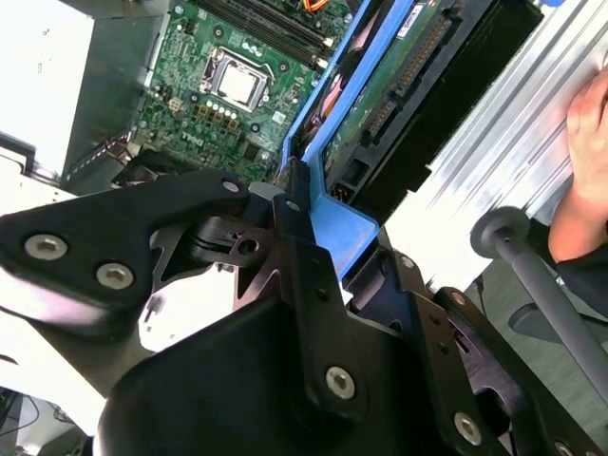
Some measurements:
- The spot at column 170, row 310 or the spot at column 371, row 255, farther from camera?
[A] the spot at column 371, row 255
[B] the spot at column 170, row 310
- [B] the spot at column 170, row 310
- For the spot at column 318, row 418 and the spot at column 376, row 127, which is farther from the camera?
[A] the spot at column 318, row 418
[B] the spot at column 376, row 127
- [B] the spot at column 376, row 127
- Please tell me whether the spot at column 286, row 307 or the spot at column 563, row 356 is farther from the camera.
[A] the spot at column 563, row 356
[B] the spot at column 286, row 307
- [A] the spot at column 563, row 356
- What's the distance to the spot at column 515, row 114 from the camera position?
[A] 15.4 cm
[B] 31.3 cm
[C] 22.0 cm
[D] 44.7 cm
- [D] 44.7 cm
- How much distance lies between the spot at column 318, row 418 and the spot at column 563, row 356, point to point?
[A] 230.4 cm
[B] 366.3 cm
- [A] 230.4 cm
